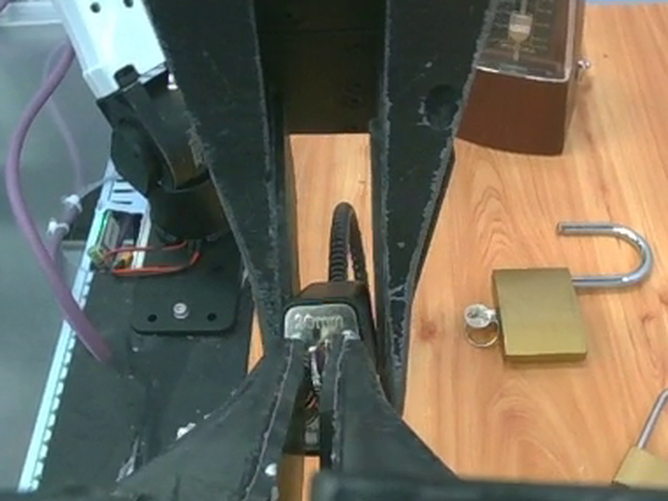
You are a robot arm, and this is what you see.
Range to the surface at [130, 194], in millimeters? 582 millimeters
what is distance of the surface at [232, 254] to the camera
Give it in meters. 0.531 meters
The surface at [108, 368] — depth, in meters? 0.486 meters
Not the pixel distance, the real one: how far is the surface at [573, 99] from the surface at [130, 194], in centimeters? 35.0 centimeters
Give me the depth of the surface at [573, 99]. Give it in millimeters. 586 millimeters
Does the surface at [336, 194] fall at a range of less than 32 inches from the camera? Yes
